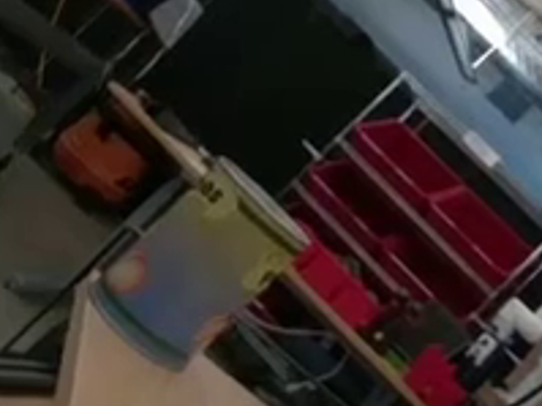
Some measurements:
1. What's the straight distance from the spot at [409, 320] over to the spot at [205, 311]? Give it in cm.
Around 305.9 centimeters
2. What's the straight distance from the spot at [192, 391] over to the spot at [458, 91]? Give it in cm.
Around 476.1 centimeters
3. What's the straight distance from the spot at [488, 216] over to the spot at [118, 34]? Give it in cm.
Around 195.1 centimeters
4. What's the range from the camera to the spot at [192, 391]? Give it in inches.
Around 19.0 inches
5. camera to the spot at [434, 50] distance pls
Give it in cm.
Around 510.6 centimeters
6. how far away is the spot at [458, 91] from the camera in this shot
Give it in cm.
Around 505.3 centimeters
